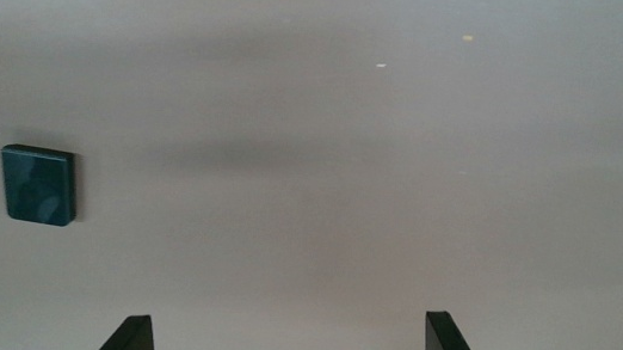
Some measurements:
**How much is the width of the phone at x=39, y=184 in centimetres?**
7.8 centimeters

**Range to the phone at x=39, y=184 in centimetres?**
49.0 centimeters

